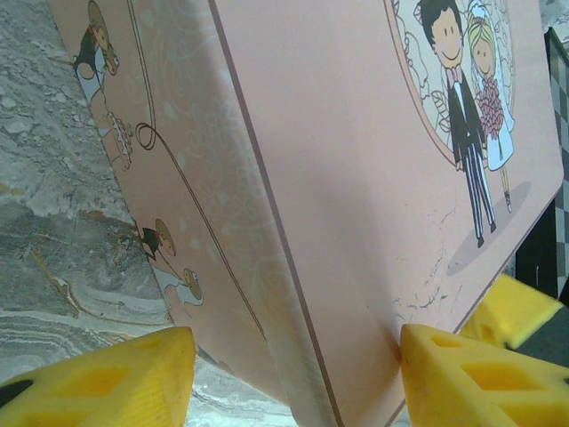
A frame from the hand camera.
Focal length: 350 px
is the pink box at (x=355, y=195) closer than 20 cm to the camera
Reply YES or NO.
YES
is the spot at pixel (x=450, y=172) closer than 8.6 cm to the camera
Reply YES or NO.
NO
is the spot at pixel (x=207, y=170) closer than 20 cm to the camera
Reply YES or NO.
YES
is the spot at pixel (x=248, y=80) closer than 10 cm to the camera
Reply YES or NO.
YES
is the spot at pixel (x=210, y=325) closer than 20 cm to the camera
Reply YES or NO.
YES
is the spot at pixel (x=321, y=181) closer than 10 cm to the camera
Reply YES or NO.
YES
